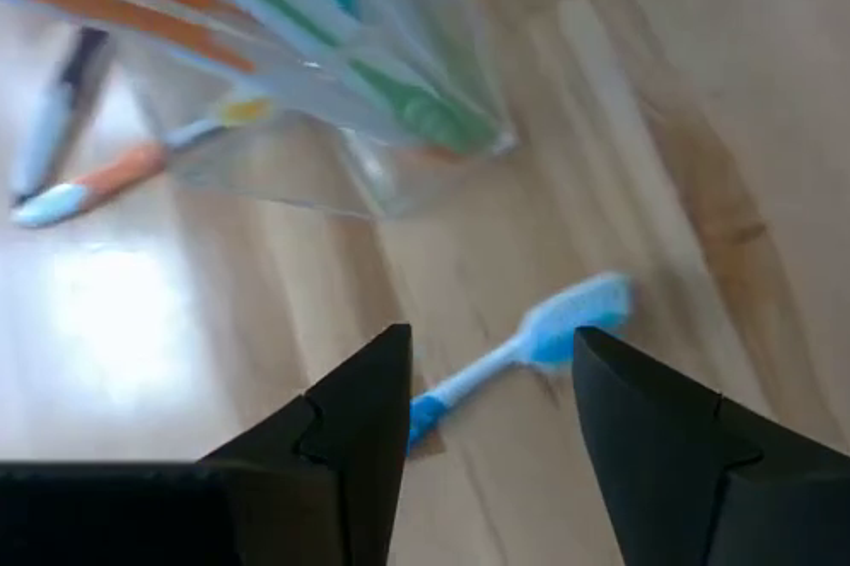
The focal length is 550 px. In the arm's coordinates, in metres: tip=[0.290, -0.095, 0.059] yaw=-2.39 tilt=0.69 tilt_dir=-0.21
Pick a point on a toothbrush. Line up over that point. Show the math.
Toothbrush: at (291, 5)
Where the gripper would land: (551, 363)
Offset right in the picture ~ -0.039 m
Offset up in the picture ~ 0.079 m
Picture right, in the arm's axes = (cos(yaw), sin(yaw)) = (cos(-2.39), sin(-2.39)) = (-0.731, -0.683)
Picture up, in the arm's axes = (-sin(yaw), cos(yaw)) = (0.683, -0.731)
Move = offset right * picture right + offset up * picture up = -0.039 * (-0.731, -0.683) + 0.079 * (0.683, -0.731) = (0.082, -0.031) m
New position = tip + move = (0.290, -0.095) + (0.082, -0.031) = (0.372, -0.126) m
Length of the move = sqrt(0.082**2 + (-0.031)**2) = 0.088 m
Already lined up (within 0.02 m)? 0.088 >= 0.02, so no
